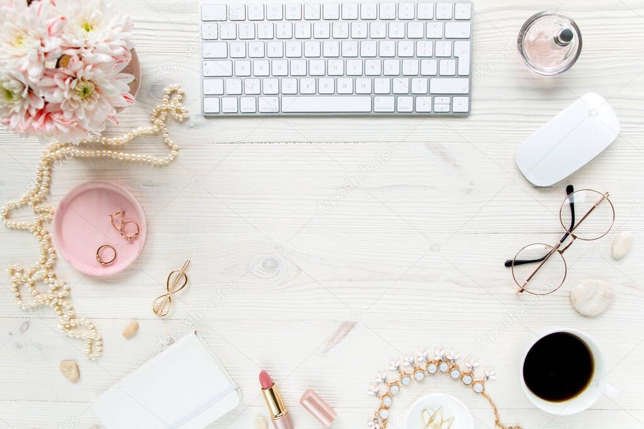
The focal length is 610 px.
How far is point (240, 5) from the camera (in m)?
0.613
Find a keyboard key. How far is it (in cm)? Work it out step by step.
Pixel: (327, 104)
Edge pixels: (282, 105), (370, 104)
Apparent span = sqrt((370 - 282)**2 + (105 - 104)**2) = 88 px
Actual span ~ 8.9 cm
Distance from the camera = focal length * actual span / apparent span = 610 * 8.9 / 88 = 61.7 cm
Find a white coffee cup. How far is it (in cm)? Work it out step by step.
Pixel: (591, 387)
Edge pixels: (559, 328), (582, 410)
Apparent span = sqrt((582 - 559)**2 + (410 - 328)**2) = 85 px
Actual span ~ 8.6 cm
Distance from the camera = focal length * actual span / apparent span = 610 * 8.6 / 85 = 61.7 cm
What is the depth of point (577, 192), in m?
0.628
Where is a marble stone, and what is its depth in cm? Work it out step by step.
Pixel: (591, 297)
Edge pixels: (570, 300), (614, 292)
Apparent span = sqrt((614 - 570)**2 + (300 - 292)**2) = 45 px
Actual span ~ 4.6 cm
Distance from the camera = focal length * actual span / apparent span = 610 * 4.6 / 45 = 62.4 cm
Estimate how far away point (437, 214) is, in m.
0.636
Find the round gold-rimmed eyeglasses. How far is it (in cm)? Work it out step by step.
Pixel: (550, 258)
Edge pixels: (518, 292), (608, 192)
Apparent span = sqrt((608 - 518)**2 + (292 - 192)**2) = 135 px
Actual span ~ 14.1 cm
Distance from the camera = focal length * actual span / apparent span = 610 * 14.1 / 135 = 63.7 cm
